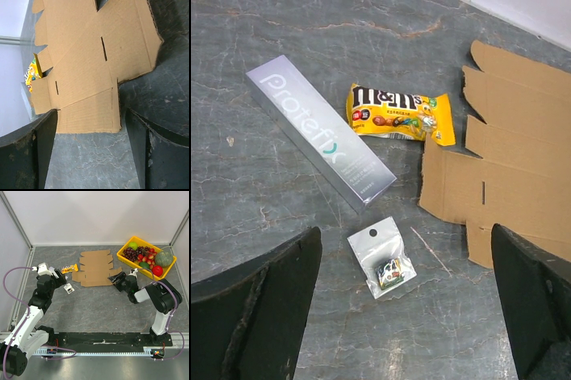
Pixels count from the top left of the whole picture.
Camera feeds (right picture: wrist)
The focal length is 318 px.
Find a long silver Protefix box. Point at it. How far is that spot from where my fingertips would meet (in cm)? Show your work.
Where the fingertips would meet: at (404, 235), depth: about 14.9 cm
Long silver Protefix box: at (319, 133), depth: about 30.0 cm
Ahead = object depth - fingertip depth = 30.0 - 14.9 = 15.1 cm
Right of the fingertips: about -8.4 cm
Down from the fingertips: about -7.7 cm
Total distance = sqrt(ahead^2 + right^2 + down^2) = sqrt(15.1^2 + (-8.4)^2 + (-7.7)^2) = 18.9 cm
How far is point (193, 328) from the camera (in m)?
0.06
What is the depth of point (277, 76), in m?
0.30
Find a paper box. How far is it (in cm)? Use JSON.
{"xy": [534, 177], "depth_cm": 42.3}
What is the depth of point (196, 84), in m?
0.31
